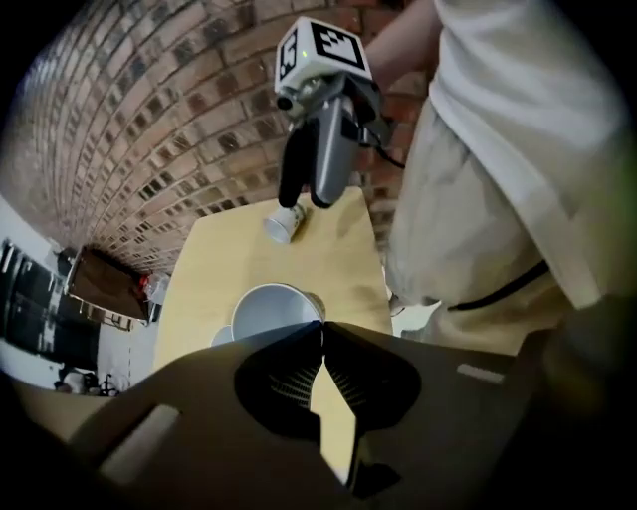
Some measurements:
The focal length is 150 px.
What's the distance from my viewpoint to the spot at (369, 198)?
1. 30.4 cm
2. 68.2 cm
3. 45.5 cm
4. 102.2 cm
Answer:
3
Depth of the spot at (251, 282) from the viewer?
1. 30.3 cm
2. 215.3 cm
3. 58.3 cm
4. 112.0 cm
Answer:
1
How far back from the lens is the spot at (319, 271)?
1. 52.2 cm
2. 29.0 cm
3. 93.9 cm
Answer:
2
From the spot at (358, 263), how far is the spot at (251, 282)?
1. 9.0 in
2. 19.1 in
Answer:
1
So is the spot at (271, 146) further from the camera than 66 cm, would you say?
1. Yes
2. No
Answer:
2
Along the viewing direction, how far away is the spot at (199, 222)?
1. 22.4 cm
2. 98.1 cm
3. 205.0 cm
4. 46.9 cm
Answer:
4
